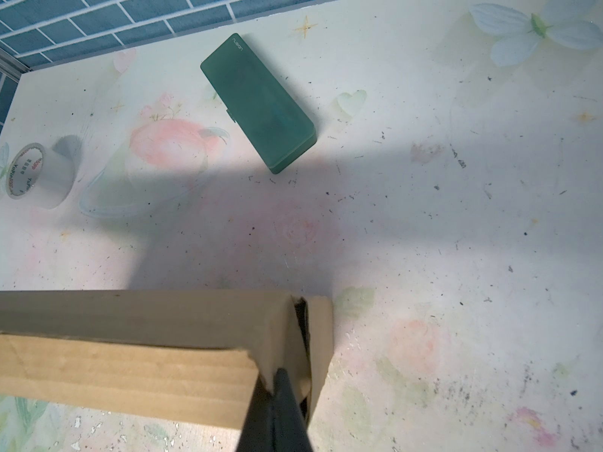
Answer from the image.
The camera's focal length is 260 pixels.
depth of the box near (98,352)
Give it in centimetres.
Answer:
Roughly 9.6 cm
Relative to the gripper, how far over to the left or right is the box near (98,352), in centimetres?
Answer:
Left 6.3 cm
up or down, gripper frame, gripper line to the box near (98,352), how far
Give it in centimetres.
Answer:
Up 0.8 cm
